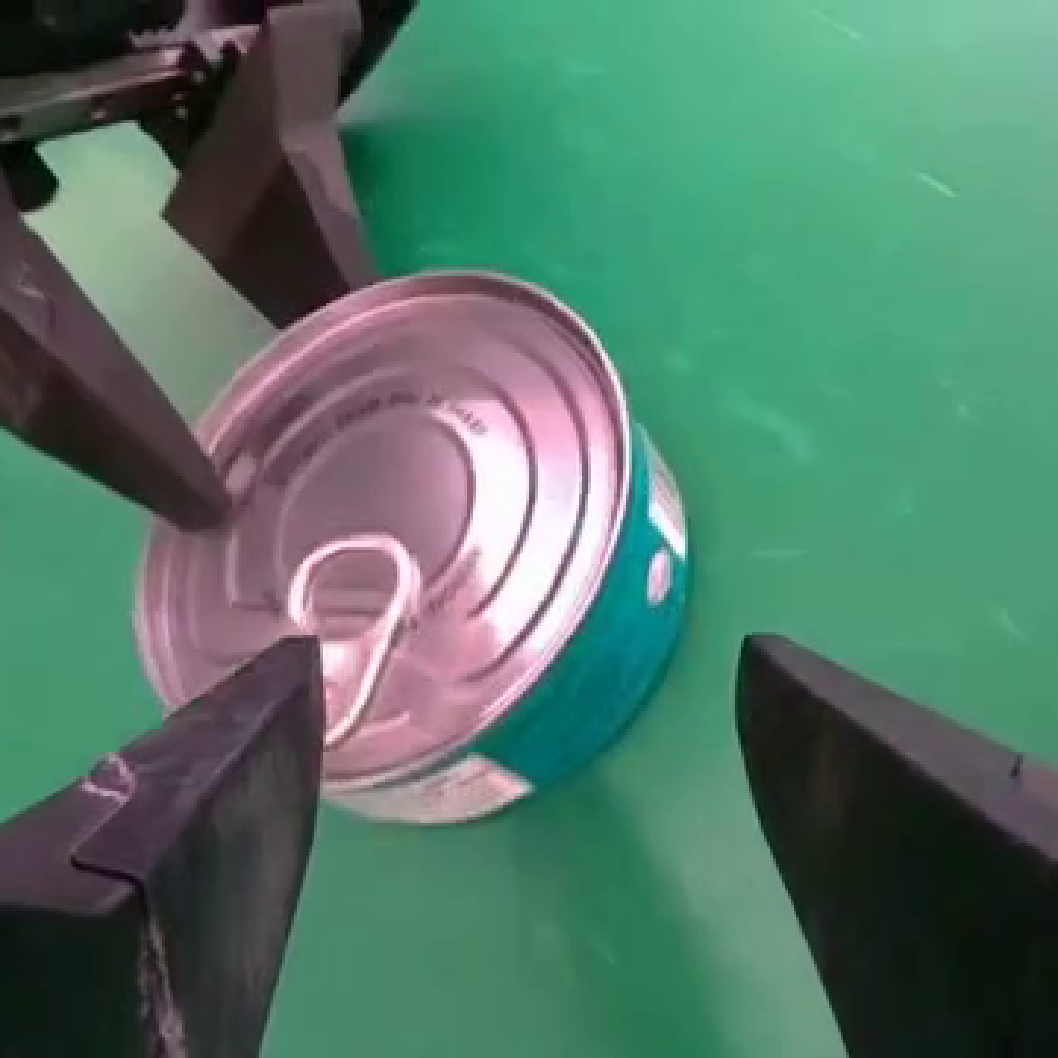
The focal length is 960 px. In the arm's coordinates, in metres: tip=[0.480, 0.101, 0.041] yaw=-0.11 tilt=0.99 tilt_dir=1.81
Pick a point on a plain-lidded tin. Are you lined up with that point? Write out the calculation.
Plain-lidded tin: pixel (424, 439)
Going straight down, the gripper lands at: (668, 780)
Offset right in the picture ~ -0.023 m
Offset up in the picture ~ 0.047 m
Picture right, in the arm's axes = (cos(yaw), sin(yaw)) = (cos(-0.11), sin(-0.11)) = (0.994, -0.110)
Picture up, in the arm's axes = (-sin(yaw), cos(yaw)) = (0.110, 0.994)
Move = offset right * picture right + offset up * picture up = -0.023 * (0.994, -0.110) + 0.047 * (0.110, 0.994) = (-0.018, 0.049) m
Goal = tip + move = (0.480, 0.101) + (-0.018, 0.049) = (0.462, 0.150) m
Distance to move = sqrt((-0.018)**2 + 0.049**2) = 0.052 m
Lined up (within 0.02 m)? 0.052 >= 0.02, so no
